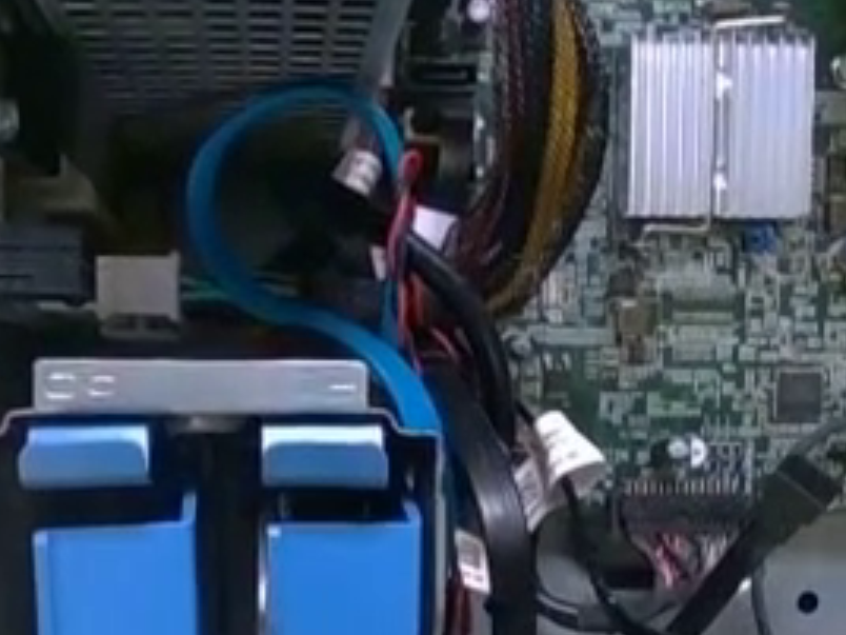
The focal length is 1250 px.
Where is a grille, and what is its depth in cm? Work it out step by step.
Location: (165, 26)
Edges: (61, 31), (399, 31)
Apparent size = 399 − 61 = 338 px
Real size ≈ 5.0 cm
Depth = focal length × real size ÷ apparent size = 1250 × 5.0 ÷ 338 = 18.5 cm
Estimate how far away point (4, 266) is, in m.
0.176
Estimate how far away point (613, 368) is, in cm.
30.0
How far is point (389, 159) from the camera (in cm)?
21.3
